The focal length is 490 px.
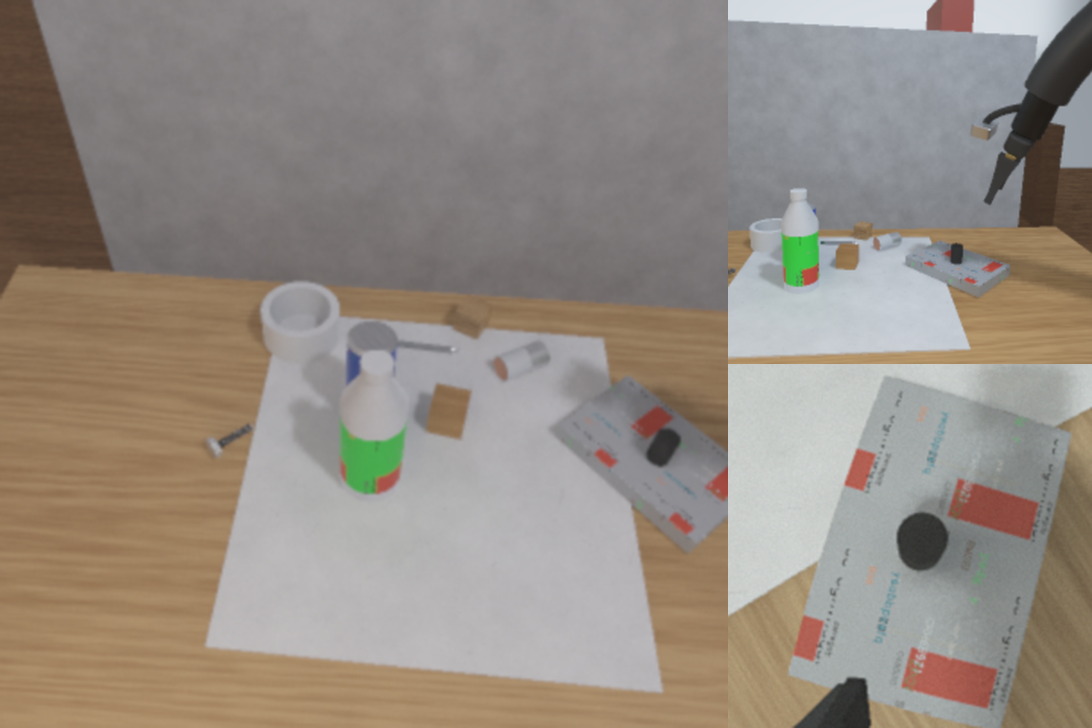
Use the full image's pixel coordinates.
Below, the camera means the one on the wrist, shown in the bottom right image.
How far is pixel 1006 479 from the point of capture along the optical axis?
0.28 metres

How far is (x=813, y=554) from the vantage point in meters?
0.30

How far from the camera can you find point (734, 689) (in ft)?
0.94

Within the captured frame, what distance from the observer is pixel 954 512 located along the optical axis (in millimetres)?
276

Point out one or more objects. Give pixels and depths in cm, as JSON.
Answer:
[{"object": "cylinder", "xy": [922, 540], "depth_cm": 23.5}, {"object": "box", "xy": [981, 578], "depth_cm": 27.0}]

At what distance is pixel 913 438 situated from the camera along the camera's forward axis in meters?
0.28

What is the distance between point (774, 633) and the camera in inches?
11.51

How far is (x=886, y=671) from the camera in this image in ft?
0.86
